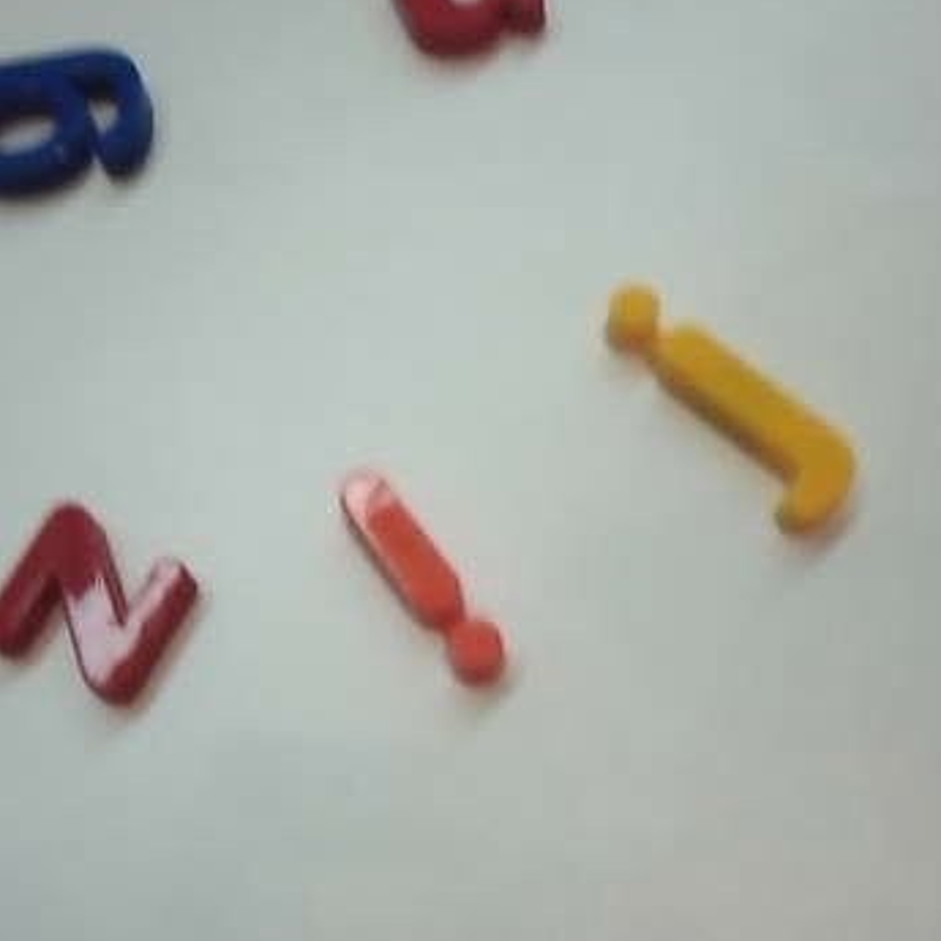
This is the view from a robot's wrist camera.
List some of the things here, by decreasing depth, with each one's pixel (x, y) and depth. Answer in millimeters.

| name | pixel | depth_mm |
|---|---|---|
| orange plastic piece | [396, 541] | 161 |
| orange plastic piece | [816, 465] | 159 |

